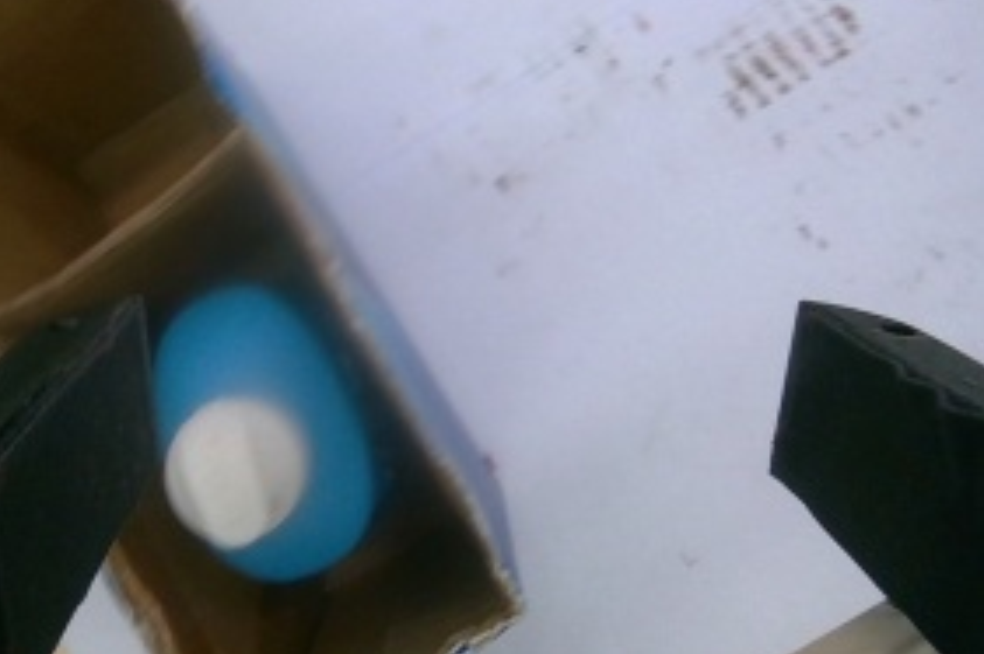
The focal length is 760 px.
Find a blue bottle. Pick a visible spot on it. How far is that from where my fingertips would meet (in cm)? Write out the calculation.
Where the fingertips would meet: pixel (453, 335), depth ≈ 11.4 cm
Blue bottle: pixel (260, 431), depth ≈ 20.0 cm
Forward = object depth − fingertip depth = 20.0 − 11.4 = 8.6 cm
Right of the fingertips ≈ -4.3 cm
Down from the fingertips ≈ 3.1 cm
Distance = √(forward² + right² + down²) = √(8.6² + (-4.3)² + 3.1²) = 10.1 cm
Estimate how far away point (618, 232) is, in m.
0.362
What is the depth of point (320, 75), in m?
0.375
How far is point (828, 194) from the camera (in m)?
0.356
